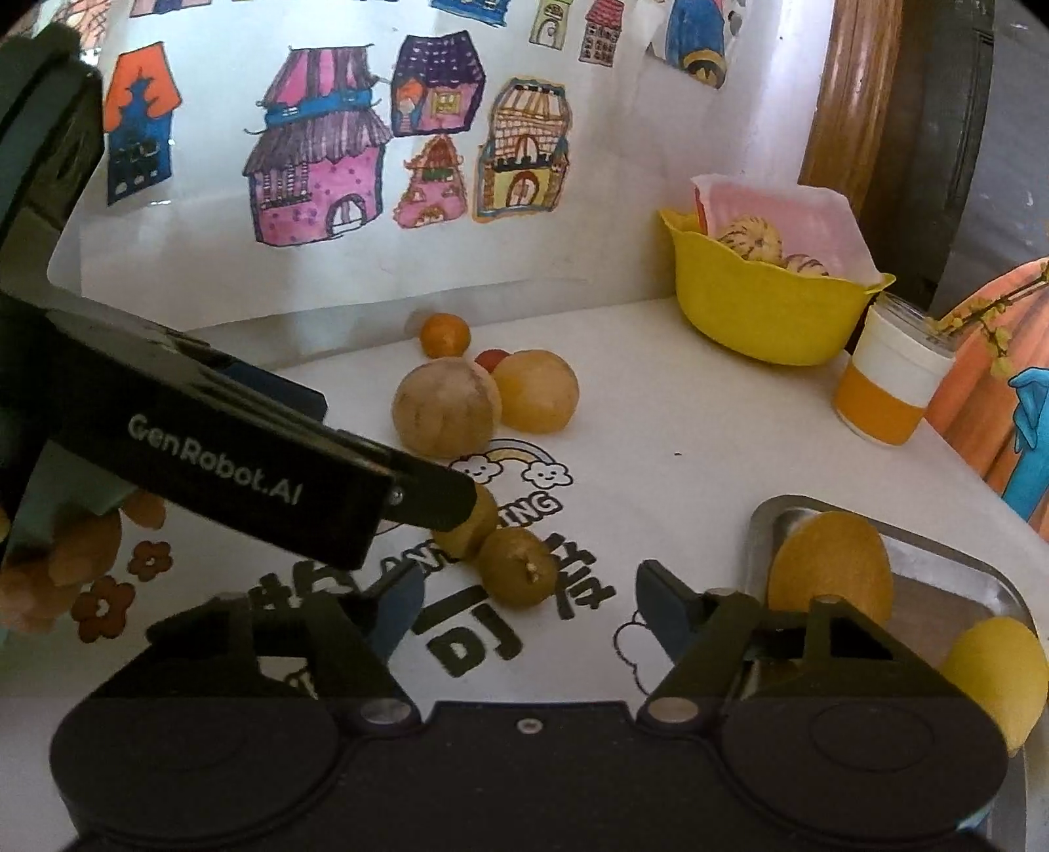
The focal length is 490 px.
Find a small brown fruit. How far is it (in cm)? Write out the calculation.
Location: (518, 569)
Opposite edges: (492, 532), (539, 603)
Apparent size = √((539 - 492)² + (603 - 532)²) = 85 px
True size ≈ 3.0 cm
Depth = focal length × true size / apparent size = 490 × 3.0 / 85 = 17.3 cm
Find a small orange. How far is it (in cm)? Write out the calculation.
Location: (446, 332)
Opposite edges: (419, 335), (470, 335)
Apparent size = 470 - 419 = 51 px
True size ≈ 3.2 cm
Depth = focal length × true size / apparent size = 490 × 3.2 / 51 = 30.7 cm
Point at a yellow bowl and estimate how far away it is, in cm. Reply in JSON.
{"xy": [773, 314], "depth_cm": 33.1}
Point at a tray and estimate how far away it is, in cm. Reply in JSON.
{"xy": [923, 584], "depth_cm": 20.1}
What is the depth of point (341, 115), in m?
0.198
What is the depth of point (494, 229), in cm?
30.8
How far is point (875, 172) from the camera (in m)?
0.356
